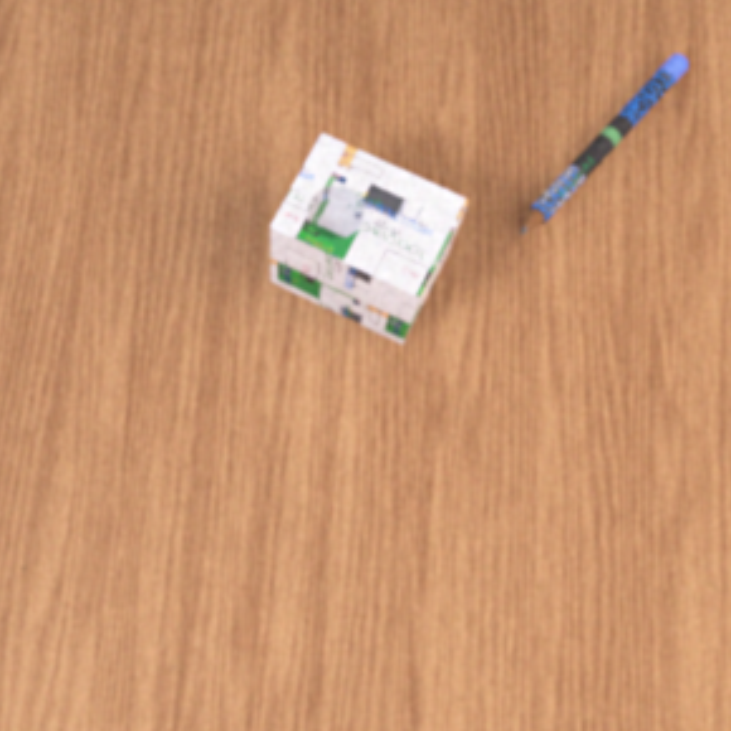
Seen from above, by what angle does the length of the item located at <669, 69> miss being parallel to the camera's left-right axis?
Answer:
49°
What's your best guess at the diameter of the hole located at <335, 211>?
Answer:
1 inch
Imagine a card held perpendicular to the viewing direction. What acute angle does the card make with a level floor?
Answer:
18°
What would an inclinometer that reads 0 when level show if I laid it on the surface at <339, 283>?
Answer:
90°
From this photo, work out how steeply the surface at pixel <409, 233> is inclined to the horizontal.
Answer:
0°
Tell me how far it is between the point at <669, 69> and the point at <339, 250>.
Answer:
9 inches
